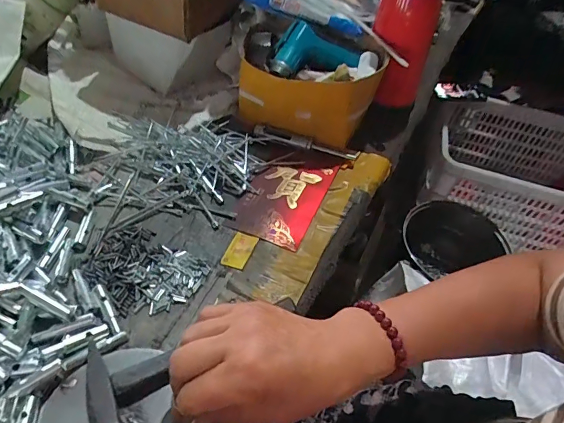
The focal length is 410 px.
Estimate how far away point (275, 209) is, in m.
0.47
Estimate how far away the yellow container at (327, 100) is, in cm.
54.7
